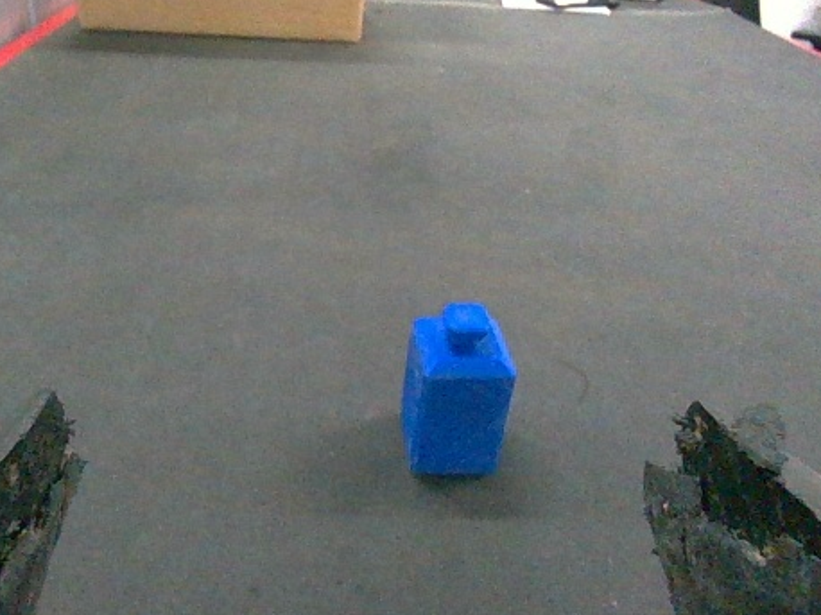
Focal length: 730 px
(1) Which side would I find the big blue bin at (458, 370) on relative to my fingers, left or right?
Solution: Right.
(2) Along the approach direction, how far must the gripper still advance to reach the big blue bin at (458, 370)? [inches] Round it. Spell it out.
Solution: Eight inches.
